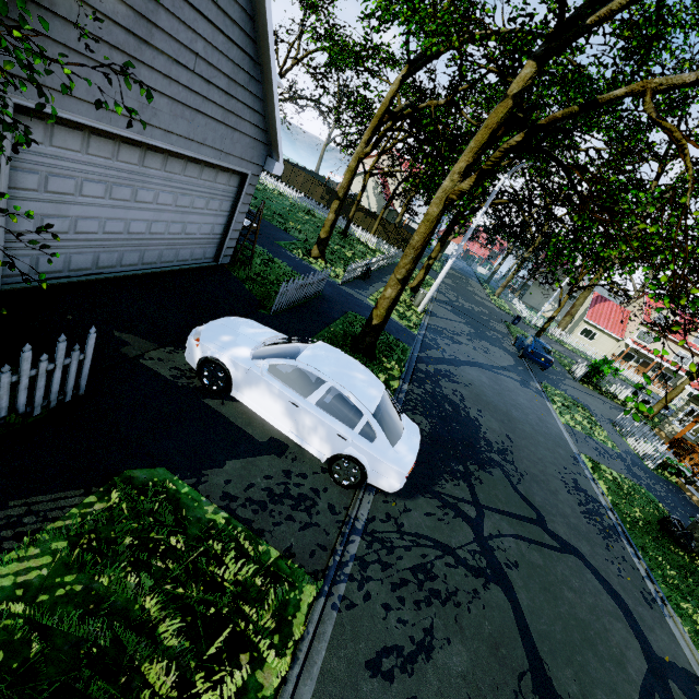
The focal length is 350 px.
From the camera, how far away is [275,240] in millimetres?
16391

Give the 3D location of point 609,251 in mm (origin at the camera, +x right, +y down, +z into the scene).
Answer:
(6463, -2425, 8672)

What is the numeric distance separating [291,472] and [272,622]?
2.03 metres

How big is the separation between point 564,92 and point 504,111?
3.31 m

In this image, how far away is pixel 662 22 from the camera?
38.8 ft

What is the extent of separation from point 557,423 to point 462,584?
11.5 meters

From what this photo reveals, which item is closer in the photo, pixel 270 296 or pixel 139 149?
pixel 139 149

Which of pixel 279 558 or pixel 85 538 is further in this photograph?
pixel 279 558

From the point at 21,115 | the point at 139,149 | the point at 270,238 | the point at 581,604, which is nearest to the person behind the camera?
the point at 21,115

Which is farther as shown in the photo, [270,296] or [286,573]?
[270,296]

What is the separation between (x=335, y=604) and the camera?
14.1ft

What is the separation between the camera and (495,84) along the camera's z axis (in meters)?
9.82

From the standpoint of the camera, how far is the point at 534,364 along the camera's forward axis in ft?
73.6

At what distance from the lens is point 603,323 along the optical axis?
44688 millimetres

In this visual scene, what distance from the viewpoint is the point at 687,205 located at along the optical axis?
15.5ft

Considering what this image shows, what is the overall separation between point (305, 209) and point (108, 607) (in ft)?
97.5

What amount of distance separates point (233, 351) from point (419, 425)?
520 cm

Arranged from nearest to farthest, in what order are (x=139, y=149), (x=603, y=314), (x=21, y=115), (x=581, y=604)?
(x=21, y=115), (x=139, y=149), (x=581, y=604), (x=603, y=314)

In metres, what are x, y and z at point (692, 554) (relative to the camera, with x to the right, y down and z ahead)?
(9.65, 5.75, 9.82)

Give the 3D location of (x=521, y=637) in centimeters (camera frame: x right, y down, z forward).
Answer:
(252, 421, 511)

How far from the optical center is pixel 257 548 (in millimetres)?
4332

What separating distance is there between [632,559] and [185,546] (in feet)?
33.5

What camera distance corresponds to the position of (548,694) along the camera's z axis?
15.1 feet
